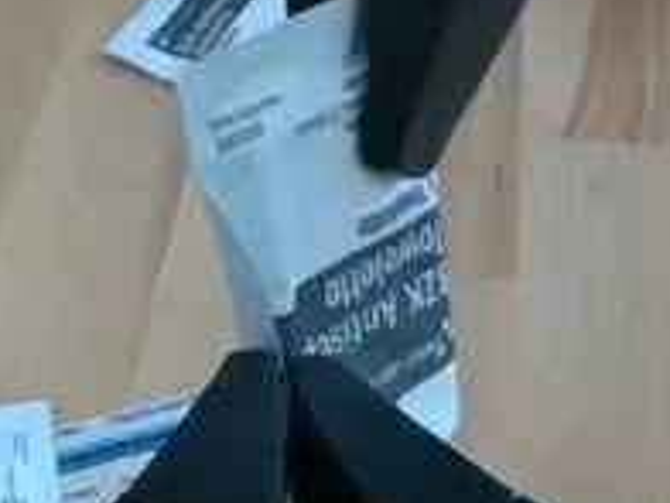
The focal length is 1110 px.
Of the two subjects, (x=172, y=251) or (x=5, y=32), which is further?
(x=5, y=32)

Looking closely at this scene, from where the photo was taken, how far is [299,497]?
9.2 centimetres

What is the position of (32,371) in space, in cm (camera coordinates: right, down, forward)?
(-7.2, 2.8, 25.8)

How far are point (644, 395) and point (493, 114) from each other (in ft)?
0.294

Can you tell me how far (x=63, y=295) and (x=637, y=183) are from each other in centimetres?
14.9

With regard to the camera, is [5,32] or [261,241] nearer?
[261,241]

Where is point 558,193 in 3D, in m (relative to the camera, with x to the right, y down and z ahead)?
(0.056, -0.015, 0.293)

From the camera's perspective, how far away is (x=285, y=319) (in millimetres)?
110

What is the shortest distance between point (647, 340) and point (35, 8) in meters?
0.201

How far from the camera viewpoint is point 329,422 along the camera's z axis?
8.9 centimetres

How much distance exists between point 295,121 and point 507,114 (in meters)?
0.209

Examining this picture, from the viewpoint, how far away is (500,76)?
318 mm

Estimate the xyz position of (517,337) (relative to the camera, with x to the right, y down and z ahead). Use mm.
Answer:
(42, 20, 267)

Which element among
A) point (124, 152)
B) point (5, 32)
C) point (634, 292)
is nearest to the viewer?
point (634, 292)

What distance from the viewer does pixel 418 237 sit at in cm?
11.9

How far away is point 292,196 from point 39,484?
156 mm

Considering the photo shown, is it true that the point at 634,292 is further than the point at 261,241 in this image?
Yes

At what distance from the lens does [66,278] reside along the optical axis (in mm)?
275

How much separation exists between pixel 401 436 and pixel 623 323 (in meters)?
0.192

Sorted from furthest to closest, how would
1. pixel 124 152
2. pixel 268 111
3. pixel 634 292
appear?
1. pixel 124 152
2. pixel 634 292
3. pixel 268 111

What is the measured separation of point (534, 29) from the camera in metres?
0.329

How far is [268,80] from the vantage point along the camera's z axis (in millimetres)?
107

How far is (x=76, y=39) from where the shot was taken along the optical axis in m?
0.327
